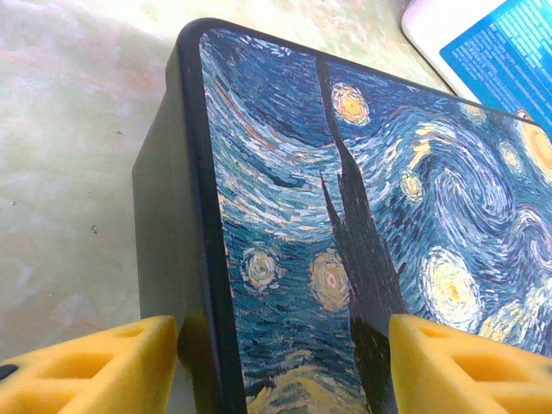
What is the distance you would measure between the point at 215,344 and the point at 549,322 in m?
0.146

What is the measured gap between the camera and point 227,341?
7.1 centimetres

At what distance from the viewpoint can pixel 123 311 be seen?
13.6cm

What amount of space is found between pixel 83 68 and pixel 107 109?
0.023 metres

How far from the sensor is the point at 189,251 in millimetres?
80

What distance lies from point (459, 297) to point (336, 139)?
0.069 metres

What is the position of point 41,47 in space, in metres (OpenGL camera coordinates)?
(-0.107, 0.073, -0.153)

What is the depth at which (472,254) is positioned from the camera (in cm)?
12.7

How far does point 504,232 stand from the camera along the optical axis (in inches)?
5.67

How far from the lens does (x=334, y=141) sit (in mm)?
107

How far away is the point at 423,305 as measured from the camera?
10.5cm

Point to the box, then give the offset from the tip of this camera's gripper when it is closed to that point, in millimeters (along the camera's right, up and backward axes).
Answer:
[285, 216], offset (1, 27, 8)

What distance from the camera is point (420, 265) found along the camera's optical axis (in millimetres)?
110

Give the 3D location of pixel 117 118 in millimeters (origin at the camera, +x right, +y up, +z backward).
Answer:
(-75, 42, -161)

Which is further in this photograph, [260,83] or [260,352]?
[260,83]

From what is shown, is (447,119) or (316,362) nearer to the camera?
(316,362)

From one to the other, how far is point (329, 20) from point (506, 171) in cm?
19.6

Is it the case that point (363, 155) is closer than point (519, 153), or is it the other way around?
point (363, 155)
